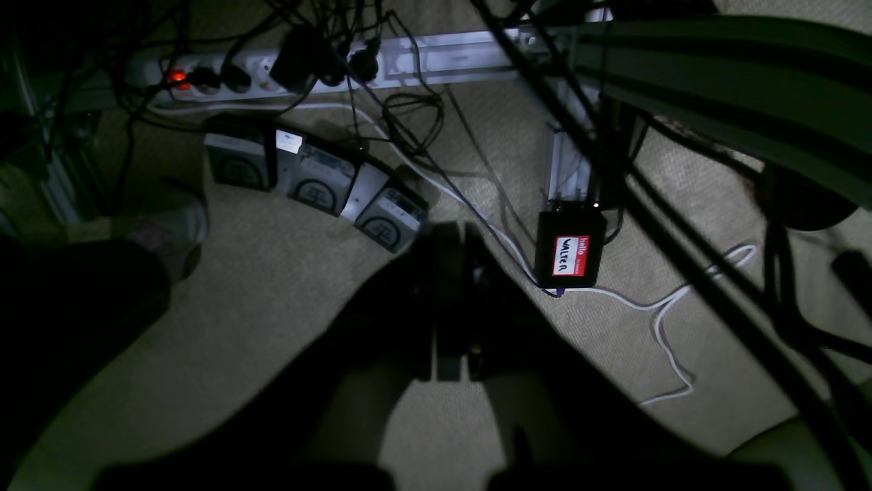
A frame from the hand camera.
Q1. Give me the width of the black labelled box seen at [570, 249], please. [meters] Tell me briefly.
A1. 0.103 metres

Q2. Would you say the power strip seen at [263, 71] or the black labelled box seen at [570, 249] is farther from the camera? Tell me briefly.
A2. Probably the black labelled box.

